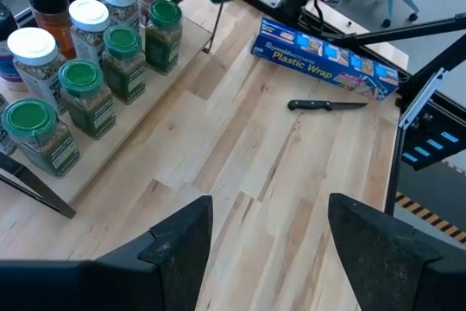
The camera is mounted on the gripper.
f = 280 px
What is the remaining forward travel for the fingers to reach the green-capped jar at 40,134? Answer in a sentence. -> Along where the gripper points, the separation between its tips and the green-capped jar at 40,134 is 16.3 cm.
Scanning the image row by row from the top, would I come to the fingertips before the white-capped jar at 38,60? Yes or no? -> No.
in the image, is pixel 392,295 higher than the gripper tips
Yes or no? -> No.
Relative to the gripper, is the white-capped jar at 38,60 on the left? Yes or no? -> Yes.
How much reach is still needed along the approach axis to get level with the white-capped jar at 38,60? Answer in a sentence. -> The approach-axis offset between the TCP and the white-capped jar at 38,60 is 22.4 cm.
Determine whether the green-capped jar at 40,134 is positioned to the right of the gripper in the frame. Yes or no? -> No.
